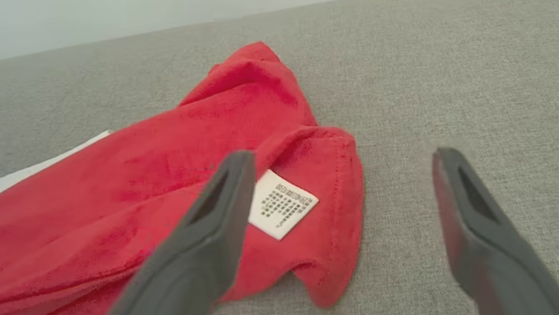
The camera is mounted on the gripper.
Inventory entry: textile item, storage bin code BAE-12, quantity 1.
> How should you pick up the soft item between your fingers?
Pinch a raised fold gently and lift slowly so the fabric doesn't slip or snag.
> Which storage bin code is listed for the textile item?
The listed storage bin code is BAE-12.
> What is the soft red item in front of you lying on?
The red cloth is lying on a grey, fabric-like surface.
> Which has the lower depth value, the spot at column 232, row 42 or the spot at column 438, row 282?
spot at column 438, row 282
> Determine whether the label at column 279, row 204 is located at a distance greater than 8.9 centimetres from the camera. Reply YES or NO.
YES
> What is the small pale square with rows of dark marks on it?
A label or tag
> Which one is closer to the lens, the spot at column 553, row 178 or the spot at column 243, row 60, in this image?
spot at column 553, row 178
